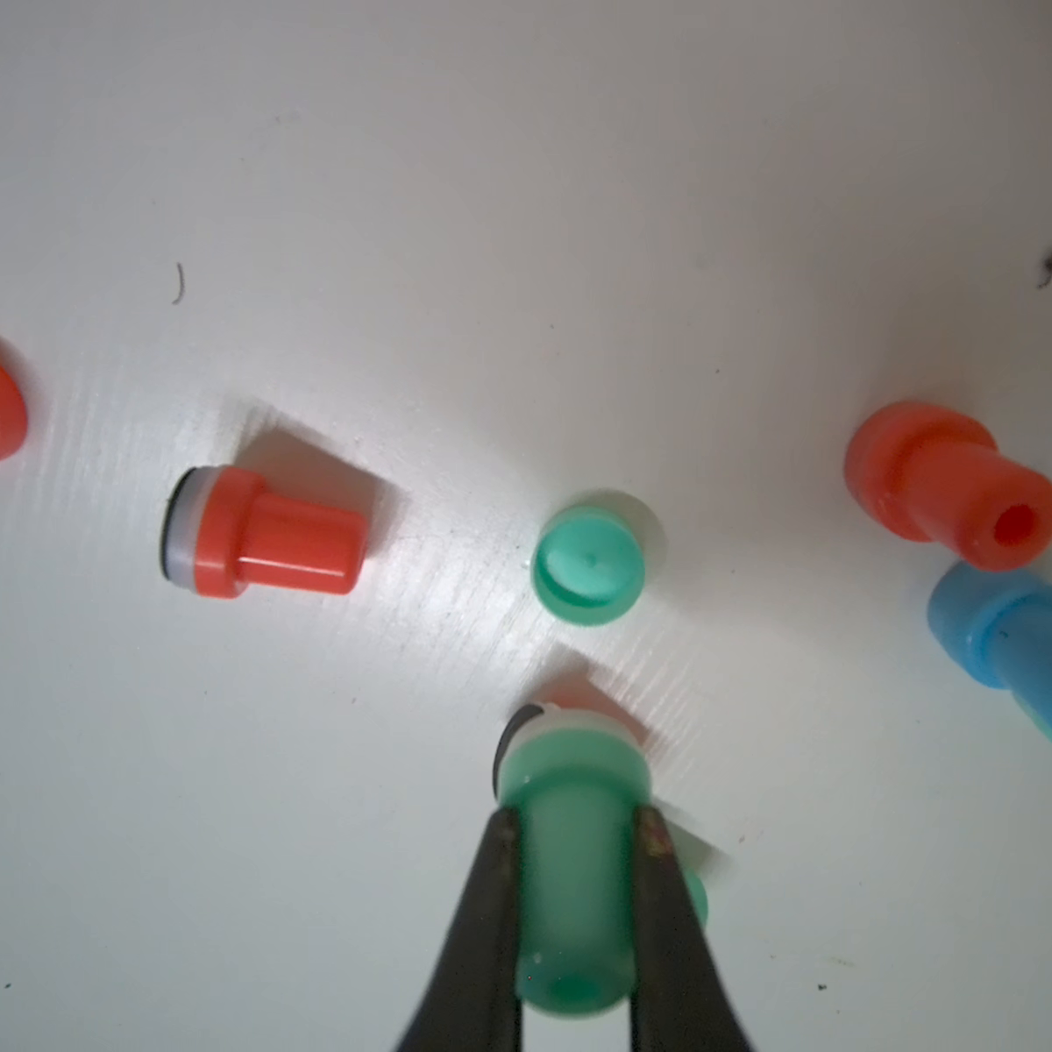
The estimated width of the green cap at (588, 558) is 0.027 meters.
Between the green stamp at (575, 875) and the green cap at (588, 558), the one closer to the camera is the green stamp.
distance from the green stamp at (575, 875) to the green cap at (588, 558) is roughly 0.072 meters
